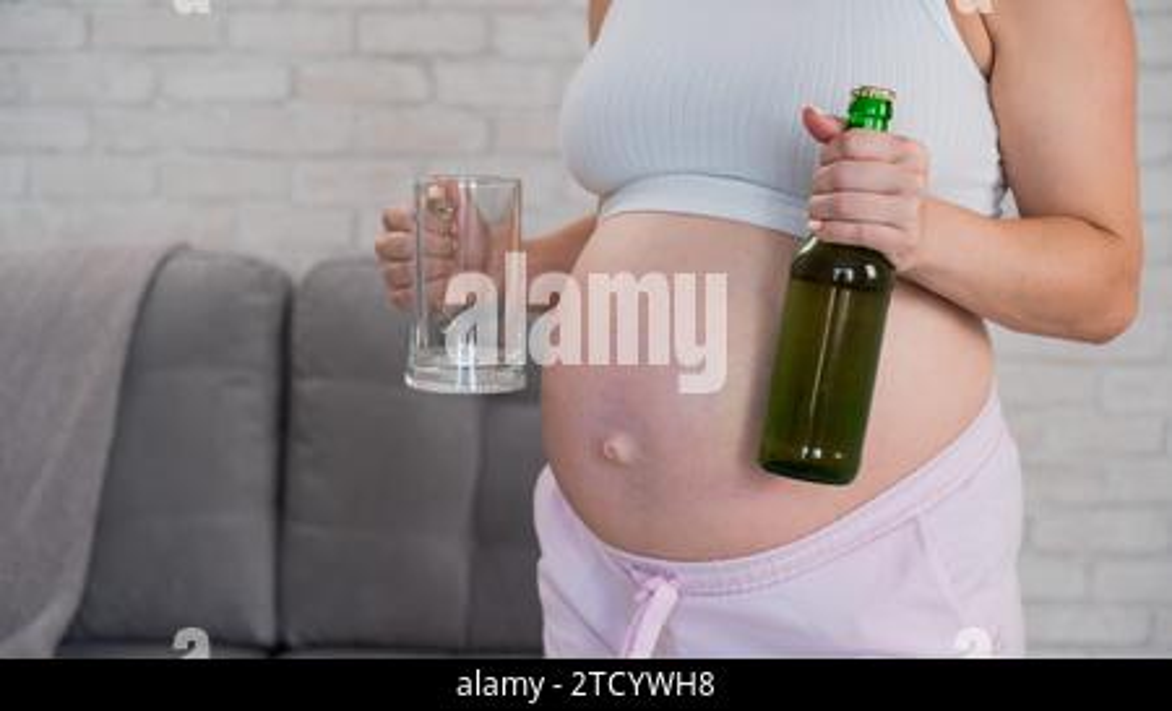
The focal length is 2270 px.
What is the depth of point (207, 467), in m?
2.538
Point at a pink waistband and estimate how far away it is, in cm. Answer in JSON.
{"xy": [837, 532], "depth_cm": 152.8}
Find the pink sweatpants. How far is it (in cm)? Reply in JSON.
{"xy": [816, 576], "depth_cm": 153.0}
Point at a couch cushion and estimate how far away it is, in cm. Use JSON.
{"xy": [196, 462], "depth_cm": 253.8}
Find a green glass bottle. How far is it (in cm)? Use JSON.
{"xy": [832, 342], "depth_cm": 146.7}
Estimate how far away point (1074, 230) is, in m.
1.482
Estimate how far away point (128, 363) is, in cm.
255.8
